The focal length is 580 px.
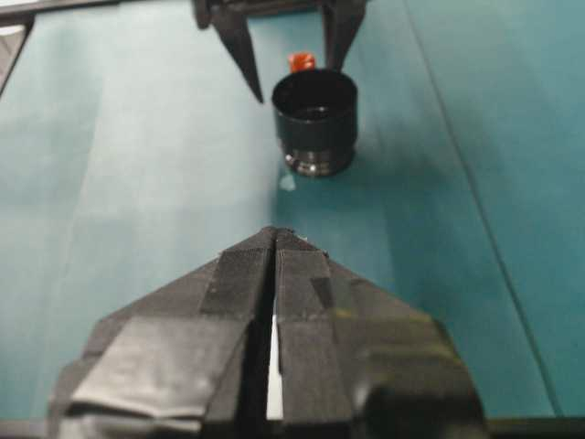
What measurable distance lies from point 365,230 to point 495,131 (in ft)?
0.56

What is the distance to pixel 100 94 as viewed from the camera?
61.3cm

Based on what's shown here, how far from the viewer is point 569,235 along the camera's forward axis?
1.439ft

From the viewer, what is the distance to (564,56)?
0.59 meters

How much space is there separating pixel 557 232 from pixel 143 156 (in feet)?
1.21

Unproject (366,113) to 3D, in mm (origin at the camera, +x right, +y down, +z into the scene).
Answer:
(61, -128, 554)

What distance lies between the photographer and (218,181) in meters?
0.51

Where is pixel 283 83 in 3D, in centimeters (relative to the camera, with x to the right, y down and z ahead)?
(-1.7, -13.6, 47.6)

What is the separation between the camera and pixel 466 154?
1.659 ft

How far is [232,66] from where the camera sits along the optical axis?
24.74 inches

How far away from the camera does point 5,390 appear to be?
390mm

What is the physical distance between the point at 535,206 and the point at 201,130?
31.3cm

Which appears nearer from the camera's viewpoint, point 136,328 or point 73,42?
point 136,328

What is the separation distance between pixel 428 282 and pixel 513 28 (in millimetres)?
370

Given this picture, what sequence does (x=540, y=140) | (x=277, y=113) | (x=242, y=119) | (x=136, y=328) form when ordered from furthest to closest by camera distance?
(x=242, y=119) > (x=540, y=140) > (x=277, y=113) > (x=136, y=328)

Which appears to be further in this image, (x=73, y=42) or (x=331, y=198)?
(x=73, y=42)

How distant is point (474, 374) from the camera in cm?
37.0

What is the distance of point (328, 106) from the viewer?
0.51 meters

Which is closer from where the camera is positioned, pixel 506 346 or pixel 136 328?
pixel 136 328

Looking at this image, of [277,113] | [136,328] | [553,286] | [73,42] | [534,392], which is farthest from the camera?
[73,42]

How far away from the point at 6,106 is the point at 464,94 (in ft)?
1.59

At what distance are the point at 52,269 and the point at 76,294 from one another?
37 mm

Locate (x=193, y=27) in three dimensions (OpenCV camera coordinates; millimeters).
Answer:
(-135, -265, 690)
